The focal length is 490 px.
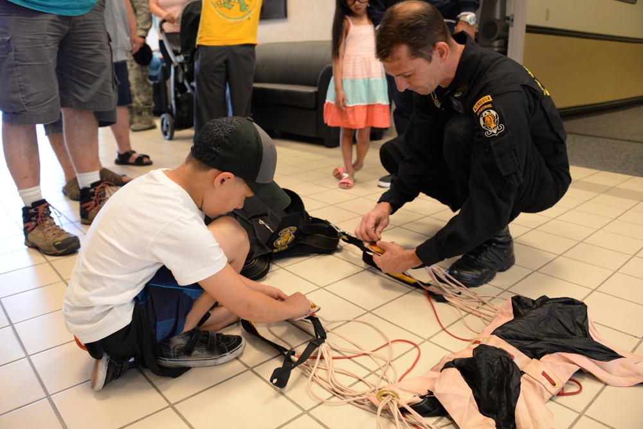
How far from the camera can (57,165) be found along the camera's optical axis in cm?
349

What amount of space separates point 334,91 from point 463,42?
1.45m

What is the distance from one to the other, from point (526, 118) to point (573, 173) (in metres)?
1.87

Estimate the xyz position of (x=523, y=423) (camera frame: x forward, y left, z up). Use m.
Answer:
(0.99, -0.41, -0.42)

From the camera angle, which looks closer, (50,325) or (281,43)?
(50,325)

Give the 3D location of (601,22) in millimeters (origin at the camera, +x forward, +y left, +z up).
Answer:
(3473, -1981, 1358)

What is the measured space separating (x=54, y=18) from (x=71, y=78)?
0.95 feet

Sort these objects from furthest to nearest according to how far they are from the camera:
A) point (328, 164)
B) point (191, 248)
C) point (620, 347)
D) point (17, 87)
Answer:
point (328, 164) > point (17, 87) > point (620, 347) > point (191, 248)

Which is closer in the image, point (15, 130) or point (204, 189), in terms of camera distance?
point (204, 189)

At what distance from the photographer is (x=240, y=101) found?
129 inches

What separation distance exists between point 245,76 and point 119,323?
7.95 feet

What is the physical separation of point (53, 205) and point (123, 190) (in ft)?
5.87

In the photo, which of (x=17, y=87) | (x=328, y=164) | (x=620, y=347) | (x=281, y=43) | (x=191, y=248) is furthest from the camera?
(x=281, y=43)

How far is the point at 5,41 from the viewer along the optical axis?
68.9 inches

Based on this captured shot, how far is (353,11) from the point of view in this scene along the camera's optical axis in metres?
2.72

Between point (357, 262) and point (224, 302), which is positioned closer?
point (224, 302)

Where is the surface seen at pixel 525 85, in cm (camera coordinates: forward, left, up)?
(147, -61, 39)

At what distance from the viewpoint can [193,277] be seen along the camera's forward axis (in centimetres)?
103

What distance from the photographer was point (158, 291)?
1.13 m

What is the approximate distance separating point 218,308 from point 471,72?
3.43 ft

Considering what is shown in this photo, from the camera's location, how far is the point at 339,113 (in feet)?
9.58

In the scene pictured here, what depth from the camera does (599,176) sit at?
2973mm

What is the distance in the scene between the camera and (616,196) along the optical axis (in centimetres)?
258
